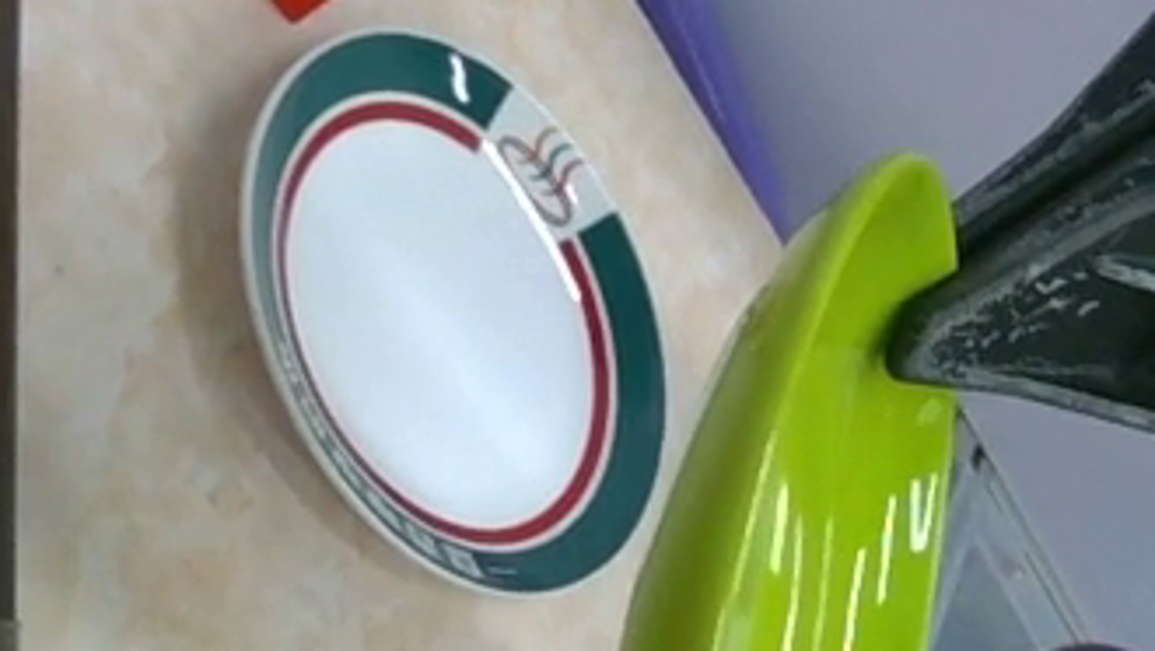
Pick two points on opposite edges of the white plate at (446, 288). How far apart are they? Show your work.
Real size ≈ 20.0 cm
Opposite edges: (322, 47), (586, 577)
Size in pixels = √((586 − 322)² + (577 − 47)²) = 592 px
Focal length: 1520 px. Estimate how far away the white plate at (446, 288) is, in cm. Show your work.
Depth = focal length × real size / size in pixels = 1520 × 20.0 / 592 = 51.4 cm
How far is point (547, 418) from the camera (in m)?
0.56
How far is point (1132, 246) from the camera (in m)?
0.24
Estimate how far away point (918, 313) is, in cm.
22.5
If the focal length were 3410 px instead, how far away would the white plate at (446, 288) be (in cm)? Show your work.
Depth = focal length × real size / size in pixels = 3410 × 20.0 / 592 = 115.2 cm
